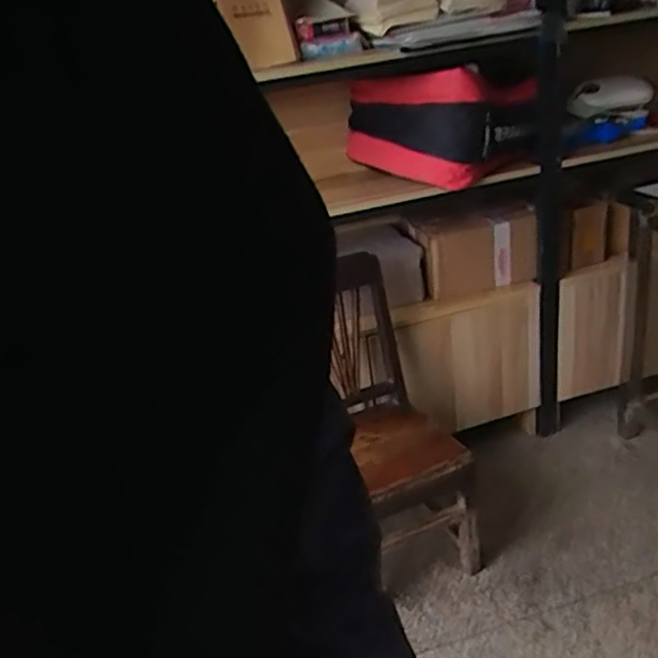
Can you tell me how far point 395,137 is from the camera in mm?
1778

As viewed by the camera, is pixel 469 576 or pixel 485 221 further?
pixel 485 221

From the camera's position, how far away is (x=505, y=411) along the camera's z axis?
6.157 feet

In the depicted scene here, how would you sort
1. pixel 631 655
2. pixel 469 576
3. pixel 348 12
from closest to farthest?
pixel 631 655 < pixel 469 576 < pixel 348 12

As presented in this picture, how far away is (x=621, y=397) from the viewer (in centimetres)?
191.0

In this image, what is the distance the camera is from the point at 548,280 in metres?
1.79

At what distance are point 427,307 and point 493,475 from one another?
494mm

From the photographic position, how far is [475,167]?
5.315 feet

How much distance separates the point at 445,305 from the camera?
1.74m

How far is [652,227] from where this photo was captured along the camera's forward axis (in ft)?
5.54

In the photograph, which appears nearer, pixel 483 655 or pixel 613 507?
pixel 483 655

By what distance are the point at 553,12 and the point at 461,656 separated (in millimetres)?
1572

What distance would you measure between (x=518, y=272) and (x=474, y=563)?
744mm

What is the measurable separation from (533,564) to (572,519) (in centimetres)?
16.3

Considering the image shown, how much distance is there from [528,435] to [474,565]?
0.54 meters

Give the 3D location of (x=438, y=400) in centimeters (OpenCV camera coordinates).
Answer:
(29.1, 19.0, 180.3)

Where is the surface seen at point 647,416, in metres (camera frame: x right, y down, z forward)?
(0.862, 0.237, 1.832)

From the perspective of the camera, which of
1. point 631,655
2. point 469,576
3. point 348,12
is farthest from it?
point 348,12

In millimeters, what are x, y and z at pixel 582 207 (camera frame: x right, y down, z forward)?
(676, -324, 1802)

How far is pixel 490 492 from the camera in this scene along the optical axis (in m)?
1.78

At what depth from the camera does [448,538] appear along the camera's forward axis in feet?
5.11

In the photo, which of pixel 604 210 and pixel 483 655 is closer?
pixel 483 655

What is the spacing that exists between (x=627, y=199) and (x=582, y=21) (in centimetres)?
59.1
